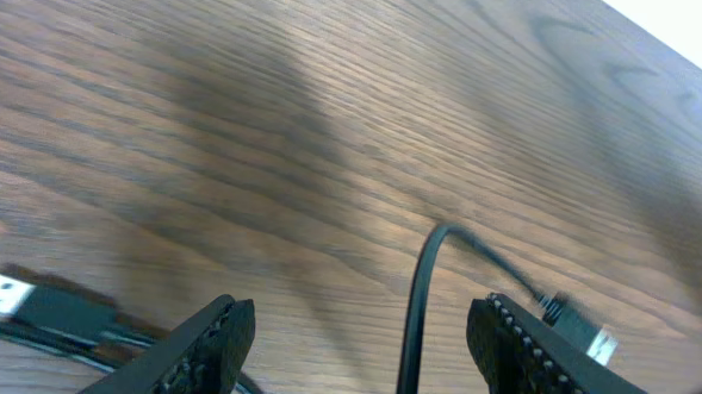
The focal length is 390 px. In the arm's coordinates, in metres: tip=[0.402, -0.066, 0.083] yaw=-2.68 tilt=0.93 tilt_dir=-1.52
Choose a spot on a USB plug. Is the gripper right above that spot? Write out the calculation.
USB plug: pixel (6, 292)
Where the gripper would land: (262, 321)
Offset right in the image ~ -0.088 m
Offset up in the image ~ 0.007 m
Image right, in the arm's axes = (cos(yaw), sin(yaw)) = (cos(-2.68), sin(-2.68)) = (-0.895, -0.445)
Image up, in the arm's axes = (-sin(yaw), cos(yaw)) = (0.445, -0.895)
Move = offset right * image right + offset up * image up = -0.088 * (-0.895, -0.445) + 0.007 * (0.445, -0.895) = (0.082, 0.033) m
Target = tip + move = (0.402, -0.066) + (0.082, 0.033) = (0.484, -0.033) m
Length of the move = sqrt(0.082**2 + 0.033**2) = 0.088 m
Lined up (within 0.02 m)? 0.088 >= 0.02, so no
